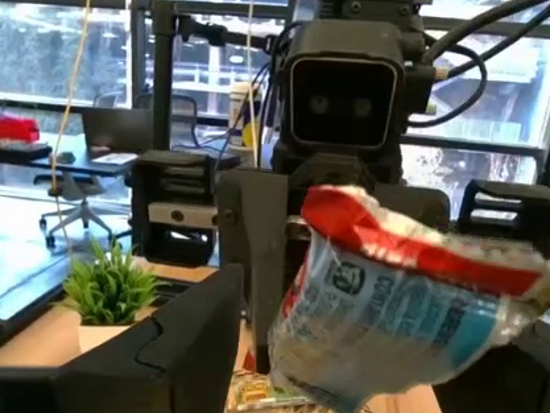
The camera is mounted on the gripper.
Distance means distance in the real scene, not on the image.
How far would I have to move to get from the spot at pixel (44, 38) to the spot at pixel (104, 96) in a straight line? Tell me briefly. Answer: Just about 0.68m.
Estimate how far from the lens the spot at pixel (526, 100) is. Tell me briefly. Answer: Roughly 3.39m from the viewpoint.
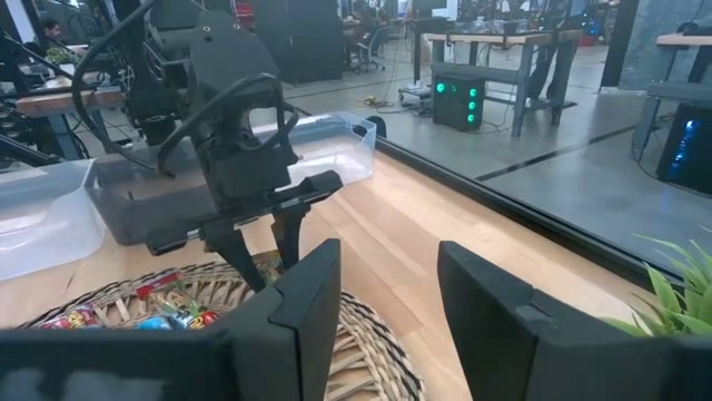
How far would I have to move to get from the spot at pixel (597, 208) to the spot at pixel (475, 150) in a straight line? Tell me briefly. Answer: Just about 1.10m.
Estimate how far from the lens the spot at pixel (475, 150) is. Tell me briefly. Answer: Roughly 2.96m from the viewpoint.
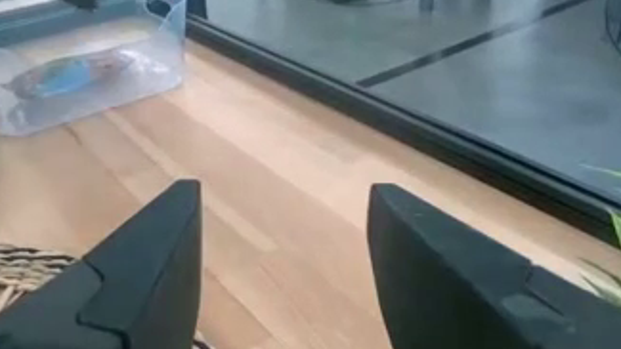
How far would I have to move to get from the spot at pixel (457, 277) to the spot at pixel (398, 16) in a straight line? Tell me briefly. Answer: Just about 3.35m.
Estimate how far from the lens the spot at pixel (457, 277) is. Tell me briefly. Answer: Roughly 0.08m from the viewpoint.
